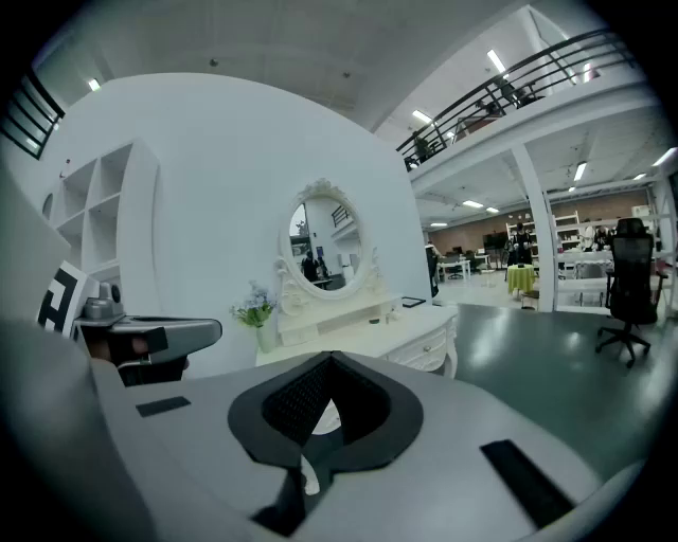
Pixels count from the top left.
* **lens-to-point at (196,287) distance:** 62.0 cm
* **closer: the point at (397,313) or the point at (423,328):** the point at (423,328)
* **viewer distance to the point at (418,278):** 126.4 cm
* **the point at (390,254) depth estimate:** 109.8 cm
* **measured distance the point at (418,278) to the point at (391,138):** 478.1 cm
